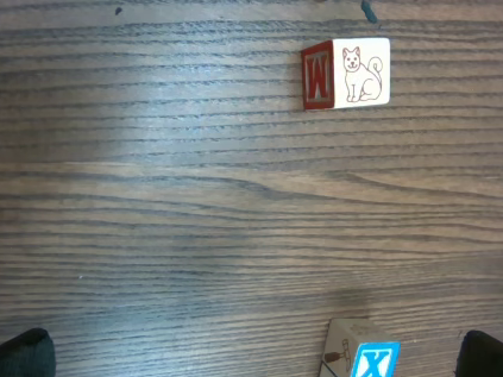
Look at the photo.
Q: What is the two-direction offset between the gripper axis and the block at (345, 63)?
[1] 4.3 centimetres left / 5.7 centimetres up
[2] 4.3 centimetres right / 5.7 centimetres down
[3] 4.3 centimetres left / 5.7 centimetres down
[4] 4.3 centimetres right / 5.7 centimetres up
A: 4
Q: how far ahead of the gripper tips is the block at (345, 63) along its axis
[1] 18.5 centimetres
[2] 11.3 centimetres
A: 2
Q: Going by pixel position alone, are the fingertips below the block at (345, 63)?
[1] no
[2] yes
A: 2
